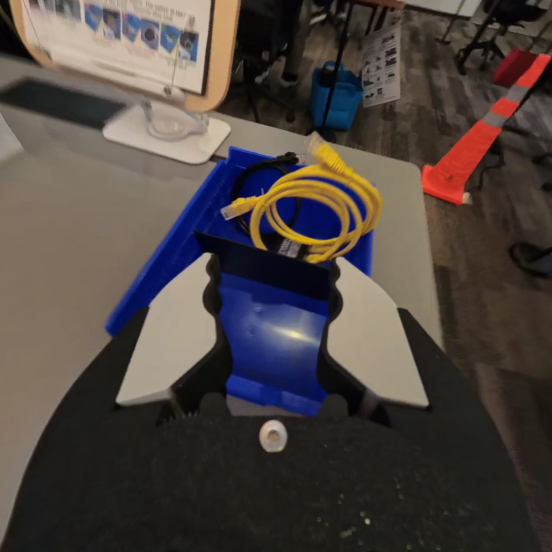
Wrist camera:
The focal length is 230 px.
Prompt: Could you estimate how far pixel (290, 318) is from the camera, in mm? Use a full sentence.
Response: Pixel (290, 318) appears at a camera distance of 313 mm.

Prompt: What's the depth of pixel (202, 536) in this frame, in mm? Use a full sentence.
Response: From the lens, pixel (202, 536) is about 37 mm away.

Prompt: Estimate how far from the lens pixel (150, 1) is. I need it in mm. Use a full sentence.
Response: The estimated depth of pixel (150, 1) from the camera is 303 mm.

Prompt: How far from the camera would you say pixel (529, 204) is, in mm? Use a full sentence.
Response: The distance between the lens and pixel (529, 204) is 1641 mm.

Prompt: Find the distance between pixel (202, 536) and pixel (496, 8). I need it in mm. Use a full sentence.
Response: Pixel (202, 536) and pixel (496, 8) sit about 4666 mm from each other.

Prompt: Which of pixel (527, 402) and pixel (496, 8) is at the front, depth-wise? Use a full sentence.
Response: Looking at pixel (527, 402) and pixel (496, 8), the camera sits closer to pixel (527, 402).

